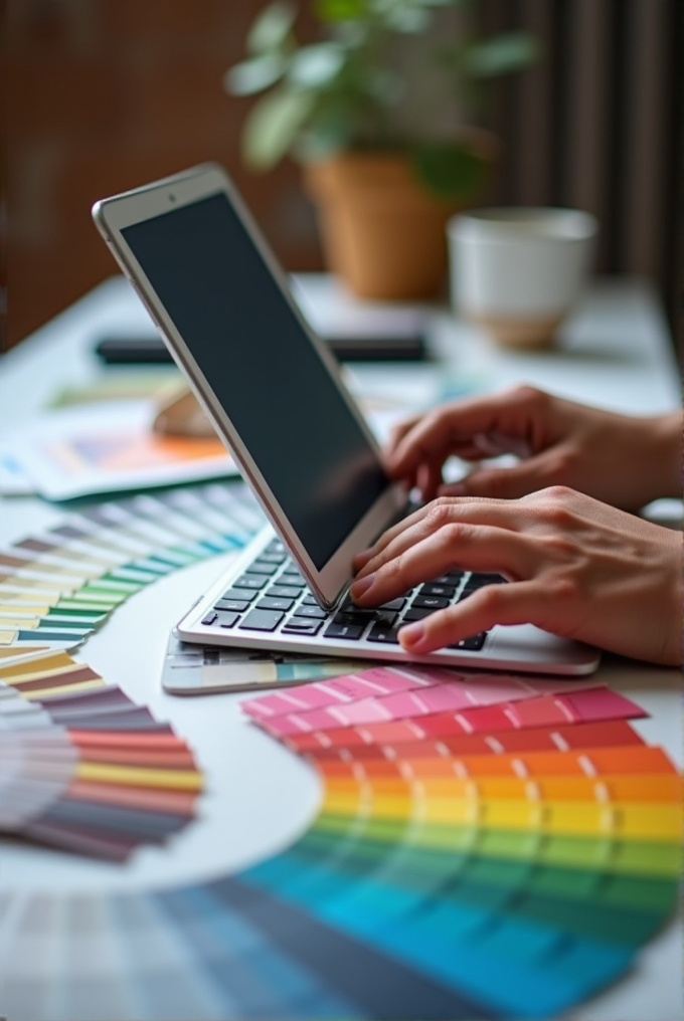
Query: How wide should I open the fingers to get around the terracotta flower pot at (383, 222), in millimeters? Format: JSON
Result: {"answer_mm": 127}
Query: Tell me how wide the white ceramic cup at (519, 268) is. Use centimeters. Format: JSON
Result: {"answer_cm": 9.5}
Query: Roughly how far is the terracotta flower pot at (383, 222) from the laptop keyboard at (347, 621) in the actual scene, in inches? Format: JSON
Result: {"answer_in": 28.1}
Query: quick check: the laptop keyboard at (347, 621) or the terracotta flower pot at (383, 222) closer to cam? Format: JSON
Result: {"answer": "laptop keyboard"}
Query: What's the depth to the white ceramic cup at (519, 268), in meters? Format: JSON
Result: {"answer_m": 1.178}
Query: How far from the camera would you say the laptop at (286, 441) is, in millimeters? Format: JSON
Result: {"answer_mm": 732}
